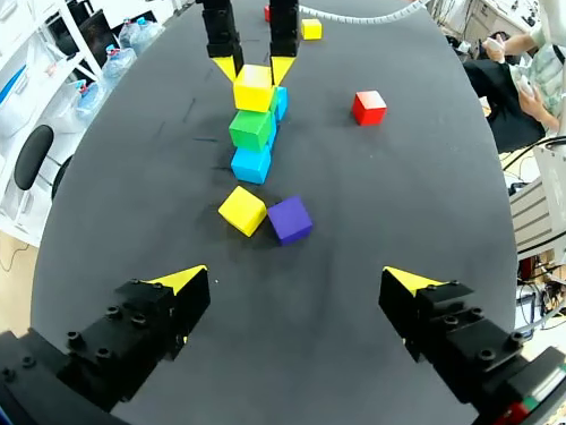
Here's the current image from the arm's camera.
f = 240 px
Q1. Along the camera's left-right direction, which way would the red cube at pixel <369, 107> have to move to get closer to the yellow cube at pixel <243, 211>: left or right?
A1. left

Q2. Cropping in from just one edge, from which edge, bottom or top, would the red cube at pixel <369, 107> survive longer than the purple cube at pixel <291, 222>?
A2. bottom

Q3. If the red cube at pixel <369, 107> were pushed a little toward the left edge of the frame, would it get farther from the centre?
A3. no

